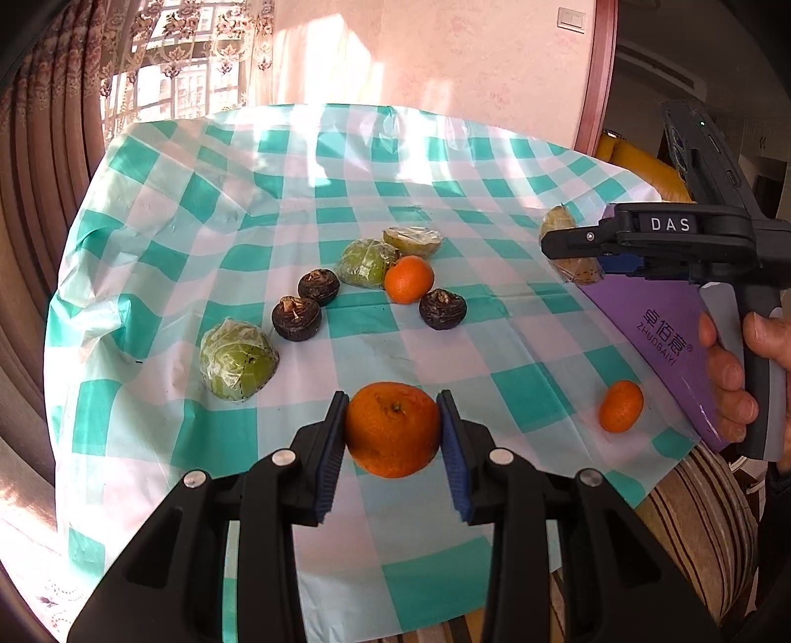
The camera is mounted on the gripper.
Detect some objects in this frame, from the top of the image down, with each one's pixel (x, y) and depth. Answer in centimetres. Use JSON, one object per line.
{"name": "dark brown dried mushroom", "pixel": [322, 286], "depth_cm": 25.4}
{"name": "dark brown dried mushroom", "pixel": [440, 309], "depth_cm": 24.6}
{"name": "dark brown dried mushroom", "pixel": [294, 319], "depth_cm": 22.0}

